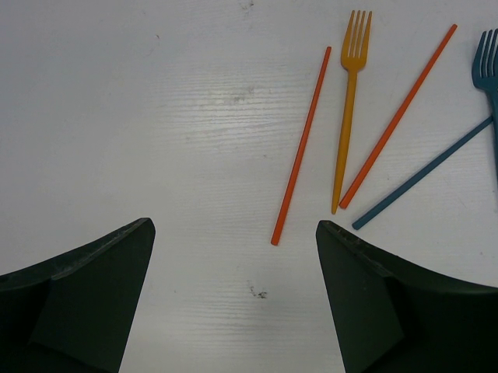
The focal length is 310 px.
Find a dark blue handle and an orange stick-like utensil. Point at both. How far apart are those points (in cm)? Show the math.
Dark blue handle: pixel (377, 209), depth: about 26.9 cm
Orange stick-like utensil: pixel (398, 116), depth: about 26.8 cm
Difference in the image plane: about 8.5 cm
Depth difference = 26.9 - 26.8 = 0.1 cm
Straight-line distance = sqrt(difference in the image plane^2 + depth difference^2) = sqrt(8.5^2 + 0.1^2) = 8.5 cm
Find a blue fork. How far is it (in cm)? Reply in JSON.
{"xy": [485, 66], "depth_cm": 25.9}
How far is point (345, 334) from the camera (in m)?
0.11
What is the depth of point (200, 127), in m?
0.29
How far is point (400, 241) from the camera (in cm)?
26.9
